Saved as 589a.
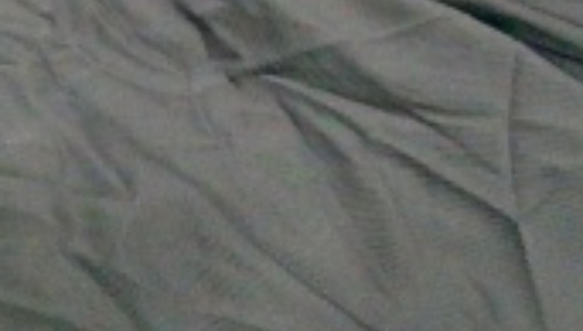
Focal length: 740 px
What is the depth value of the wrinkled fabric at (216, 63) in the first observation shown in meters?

0.209 m

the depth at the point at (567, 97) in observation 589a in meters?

0.217 m

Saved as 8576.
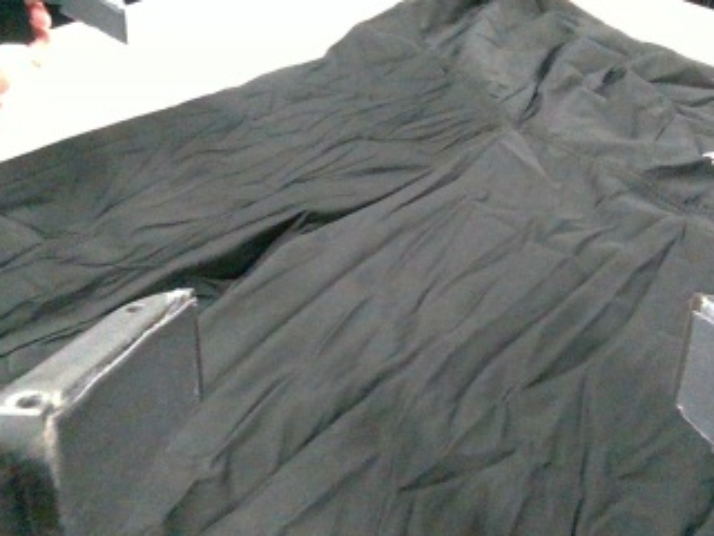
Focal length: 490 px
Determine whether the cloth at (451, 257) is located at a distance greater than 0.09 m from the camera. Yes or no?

yes

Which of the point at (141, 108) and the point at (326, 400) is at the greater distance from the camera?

the point at (141, 108)

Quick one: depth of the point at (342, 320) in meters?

0.208 m

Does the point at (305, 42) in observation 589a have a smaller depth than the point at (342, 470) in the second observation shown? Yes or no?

no

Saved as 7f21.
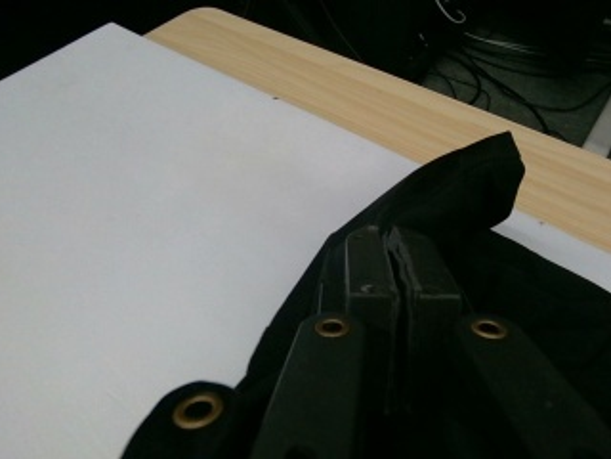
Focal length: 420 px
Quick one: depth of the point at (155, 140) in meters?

0.298 m

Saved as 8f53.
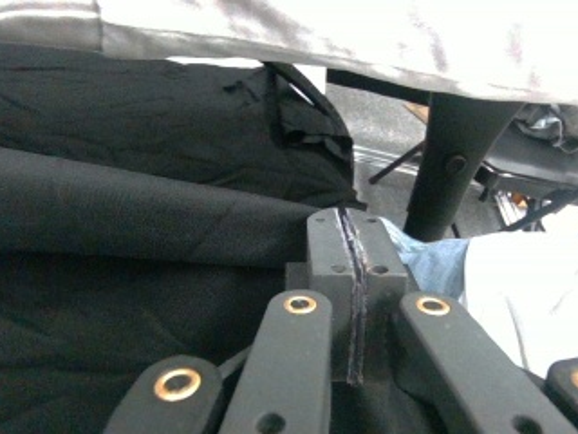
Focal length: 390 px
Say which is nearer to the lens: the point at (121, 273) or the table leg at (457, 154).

the point at (121, 273)

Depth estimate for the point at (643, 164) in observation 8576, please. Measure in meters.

0.234 m

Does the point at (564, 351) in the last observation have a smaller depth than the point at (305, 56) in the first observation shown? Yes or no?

no

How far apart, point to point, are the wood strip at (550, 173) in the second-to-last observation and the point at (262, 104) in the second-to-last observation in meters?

0.210 m

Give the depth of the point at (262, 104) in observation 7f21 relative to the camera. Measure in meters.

0.310 m

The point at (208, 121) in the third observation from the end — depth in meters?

0.328 m

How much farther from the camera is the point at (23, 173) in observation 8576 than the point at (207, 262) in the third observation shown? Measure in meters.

0.081 m

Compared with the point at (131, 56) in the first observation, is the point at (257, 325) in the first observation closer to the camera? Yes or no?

yes

